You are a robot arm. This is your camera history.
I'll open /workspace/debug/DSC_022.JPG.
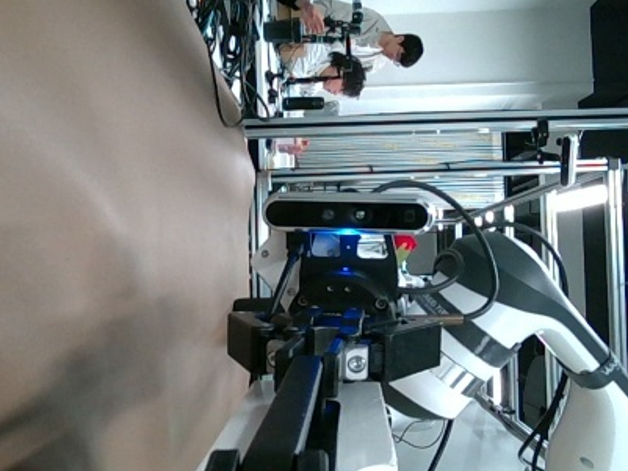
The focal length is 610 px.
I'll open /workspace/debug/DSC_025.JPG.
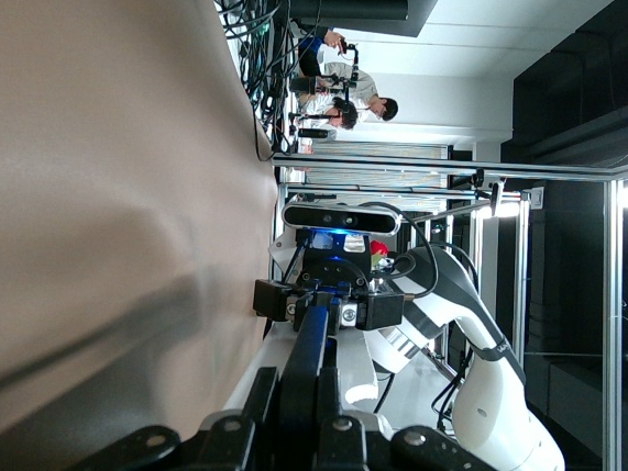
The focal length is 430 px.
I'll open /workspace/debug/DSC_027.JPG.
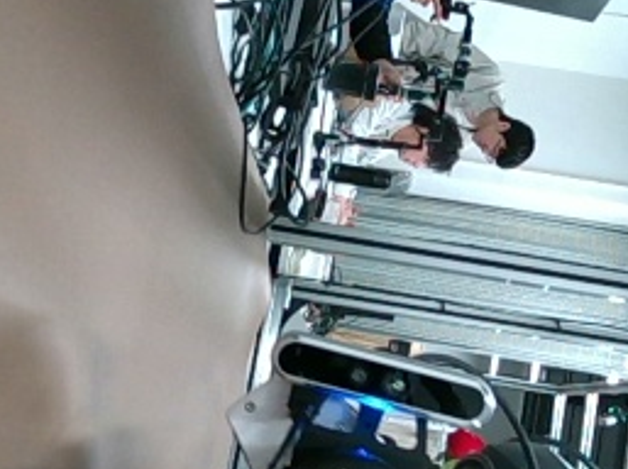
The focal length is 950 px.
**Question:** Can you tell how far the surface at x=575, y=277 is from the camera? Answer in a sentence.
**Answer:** I'd estimate 1452 millimeters.

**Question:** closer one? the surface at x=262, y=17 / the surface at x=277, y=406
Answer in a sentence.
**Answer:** The surface at x=277, y=406 is in front.

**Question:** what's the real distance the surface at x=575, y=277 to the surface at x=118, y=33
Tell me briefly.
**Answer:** Around 1072 millimeters.

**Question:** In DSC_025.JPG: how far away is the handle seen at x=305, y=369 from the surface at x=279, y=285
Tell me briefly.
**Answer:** approx 198 millimeters

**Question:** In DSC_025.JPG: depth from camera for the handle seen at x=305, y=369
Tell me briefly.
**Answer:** Roughly 152 millimeters.

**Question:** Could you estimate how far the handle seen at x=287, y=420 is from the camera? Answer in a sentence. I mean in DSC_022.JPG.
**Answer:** Its depth is about 165 millimeters.

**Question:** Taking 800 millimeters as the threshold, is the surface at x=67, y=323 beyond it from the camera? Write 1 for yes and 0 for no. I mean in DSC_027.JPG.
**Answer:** 0

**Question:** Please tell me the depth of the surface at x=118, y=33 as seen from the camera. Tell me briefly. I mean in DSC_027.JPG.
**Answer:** Around 523 millimeters.

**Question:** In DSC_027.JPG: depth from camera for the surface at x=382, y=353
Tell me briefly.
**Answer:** Around 485 millimeters.

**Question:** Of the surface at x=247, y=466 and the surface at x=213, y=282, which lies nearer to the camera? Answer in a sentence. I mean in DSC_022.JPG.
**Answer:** It's the surface at x=247, y=466.

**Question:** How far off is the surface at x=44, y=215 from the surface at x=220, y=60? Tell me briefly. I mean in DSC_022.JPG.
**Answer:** Looks like 805 millimeters.

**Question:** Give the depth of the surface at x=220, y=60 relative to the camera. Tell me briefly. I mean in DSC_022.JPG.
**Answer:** About 1123 millimeters.

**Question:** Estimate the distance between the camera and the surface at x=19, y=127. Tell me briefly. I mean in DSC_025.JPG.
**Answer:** Roughly 219 millimeters.

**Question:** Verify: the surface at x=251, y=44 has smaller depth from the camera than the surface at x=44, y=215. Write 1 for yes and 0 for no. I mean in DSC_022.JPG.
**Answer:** 0

